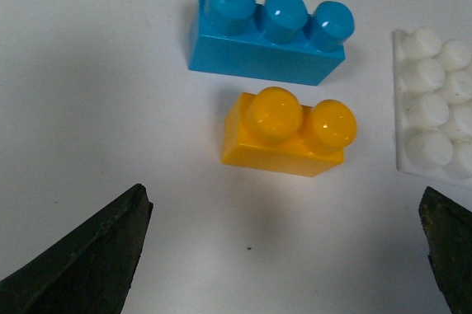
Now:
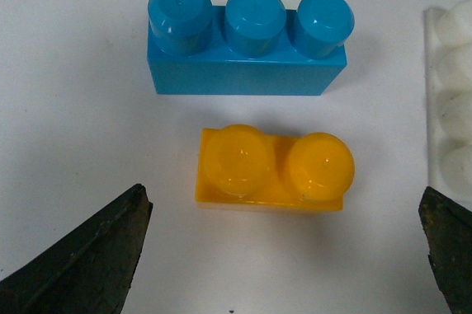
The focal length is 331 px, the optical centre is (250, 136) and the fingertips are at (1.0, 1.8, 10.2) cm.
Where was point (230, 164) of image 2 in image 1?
[274, 113]
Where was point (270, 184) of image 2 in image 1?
[293, 137]
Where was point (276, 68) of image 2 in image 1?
[294, 56]
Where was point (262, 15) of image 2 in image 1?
[292, 11]
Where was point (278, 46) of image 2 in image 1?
[297, 39]
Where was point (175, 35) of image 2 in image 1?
[226, 16]
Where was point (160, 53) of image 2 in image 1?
[209, 30]
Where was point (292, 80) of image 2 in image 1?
[301, 68]
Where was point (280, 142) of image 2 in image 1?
[302, 106]
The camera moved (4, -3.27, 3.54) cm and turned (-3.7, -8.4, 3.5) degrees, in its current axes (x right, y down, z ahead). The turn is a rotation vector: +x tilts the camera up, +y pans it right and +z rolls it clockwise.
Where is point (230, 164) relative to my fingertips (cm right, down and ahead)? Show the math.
In image 1: (274, 113)
Lens distortion: small
With the camera's turn undone = (274, 113) rotated by (3.7, 8.4, -3.5) degrees = (322, 88)
Shift in x = 322 - 230 = 92 px
Pixels from centre = 322 - 250 = 72 px
Depth = (focal length * move right - pixels from centre * move ahead) / shift = (331 * 4 - 72 * 3.54) / 92 = (1324 - 254.88) / 92 = 1069.12 / 92 = 11.6 cm
Right of the camera = (x - centre x) * depth / focal length = (230 - 250) * 11.6 / 331 = -0.7 cm
Down from the camera = (y - centre y) * depth / focal length = (164 - 136) * 11.6 / 331 = 1.0 cm
From the fingertips = (right, down, depth) - fingertips = (-0.7, 1.0, 11.6) - (1.0, 1.8, 10.2) = (-1.7, -0.8, 1.4) cm
Between the fingers? no
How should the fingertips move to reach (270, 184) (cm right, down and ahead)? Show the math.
In image 1: (293, 137)
Lens distortion: small
With the camera's turn undone = (293, 137) rotated by (3.7, 8.4, -3.5) degrees = (343, 111)
Shift in x = 343 - 270 = 73 px
Pixels from centre = 343 - 250 = 93 px
Depth = (focal length * move right - pixels from centre * move ahead) / shift = (331 * 4 - 93 * 3.54) / 73 = (1324 - 329.22) / 73 = 994.78 / 73 = 13.6 cm
Right of the camera = (x - centre x) * depth / focal length = (270 - 250) * 13.6 / 331 = 0.8 cm
Down from the camera = (y - centre y) * depth / focal length = (184 - 136) * 13.6 / 331 = 2.0 cm
From the fingertips = (right, down, depth) - fingertips = (0.8, 2.0, 13.6) - (1.0, 1.8, 10.2) = (-0.2, 0.2, 3.4) cm
Between the fingers? no
